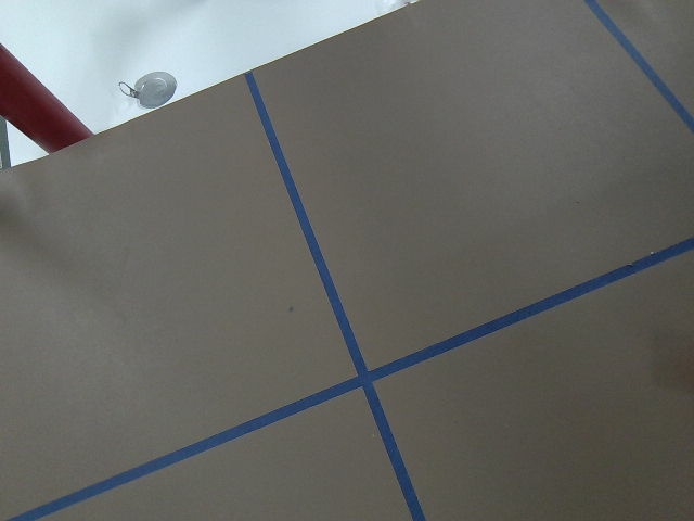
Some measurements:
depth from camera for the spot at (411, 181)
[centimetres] around 52.1 centimetres
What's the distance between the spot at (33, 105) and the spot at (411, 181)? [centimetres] around 43.7 centimetres
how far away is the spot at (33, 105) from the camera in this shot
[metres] around 0.570 metres
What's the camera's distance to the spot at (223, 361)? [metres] around 0.484 metres
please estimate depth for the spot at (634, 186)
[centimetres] around 48.7 centimetres
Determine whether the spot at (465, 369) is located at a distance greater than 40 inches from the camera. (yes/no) no
